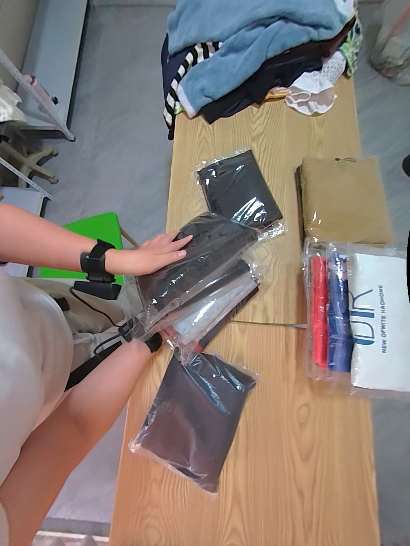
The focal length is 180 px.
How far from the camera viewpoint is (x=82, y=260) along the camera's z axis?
0.292 m

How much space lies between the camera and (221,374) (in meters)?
0.411

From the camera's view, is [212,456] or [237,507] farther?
[237,507]

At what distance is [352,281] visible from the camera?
33.6cm

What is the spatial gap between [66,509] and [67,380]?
1.462 m

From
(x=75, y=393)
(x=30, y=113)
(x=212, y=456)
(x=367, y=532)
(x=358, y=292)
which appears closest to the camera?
(x=75, y=393)

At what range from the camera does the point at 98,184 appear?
4.918ft

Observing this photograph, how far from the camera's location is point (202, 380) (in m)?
0.405

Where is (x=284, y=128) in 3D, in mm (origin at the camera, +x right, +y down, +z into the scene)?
(262, -478, 599)

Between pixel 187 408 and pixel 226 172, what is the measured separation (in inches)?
23.57

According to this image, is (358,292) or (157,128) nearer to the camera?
(358,292)

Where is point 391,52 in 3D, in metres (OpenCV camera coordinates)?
(1.503, -1.779, 1.461)

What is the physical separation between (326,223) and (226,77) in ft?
1.809

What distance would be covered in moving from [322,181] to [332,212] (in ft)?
0.313

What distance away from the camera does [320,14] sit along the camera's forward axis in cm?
51.5

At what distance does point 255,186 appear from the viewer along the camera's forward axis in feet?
1.617

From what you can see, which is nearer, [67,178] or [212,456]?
[212,456]

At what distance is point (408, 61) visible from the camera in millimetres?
1471

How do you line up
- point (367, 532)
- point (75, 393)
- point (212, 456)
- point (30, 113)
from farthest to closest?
point (30, 113) → point (367, 532) → point (212, 456) → point (75, 393)

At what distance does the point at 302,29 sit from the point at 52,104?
1.607 meters

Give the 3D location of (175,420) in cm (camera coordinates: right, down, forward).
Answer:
(-6.2, 31.3, 38.3)

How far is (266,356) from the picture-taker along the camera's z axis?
0.463 meters

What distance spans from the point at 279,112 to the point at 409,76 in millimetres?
2046
